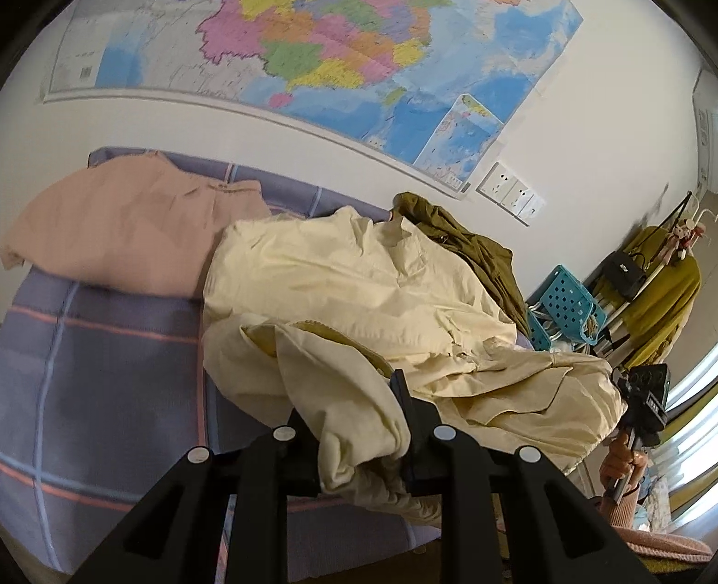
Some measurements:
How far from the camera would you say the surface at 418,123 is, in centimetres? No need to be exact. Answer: Approximately 45 cm.
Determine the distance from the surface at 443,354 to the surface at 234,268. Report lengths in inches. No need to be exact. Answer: Roughly 11 in in a straight line.
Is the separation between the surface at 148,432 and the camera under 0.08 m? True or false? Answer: false
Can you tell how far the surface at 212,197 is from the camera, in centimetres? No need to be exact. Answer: 34 cm, roughly.
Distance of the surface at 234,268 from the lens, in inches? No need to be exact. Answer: Maybe 10 in.
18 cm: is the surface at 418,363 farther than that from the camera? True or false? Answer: true
